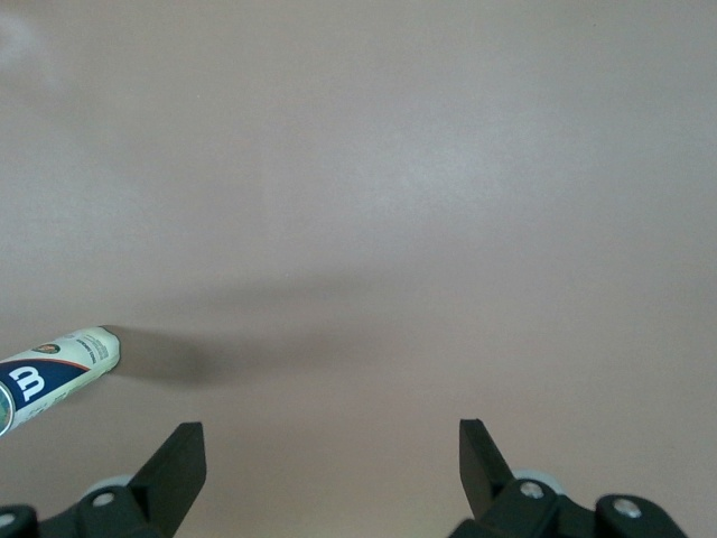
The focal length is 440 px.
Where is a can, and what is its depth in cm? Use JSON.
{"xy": [43, 374], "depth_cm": 48.7}
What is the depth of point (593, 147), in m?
0.591
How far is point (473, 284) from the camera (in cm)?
62.2
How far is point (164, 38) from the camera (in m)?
0.585
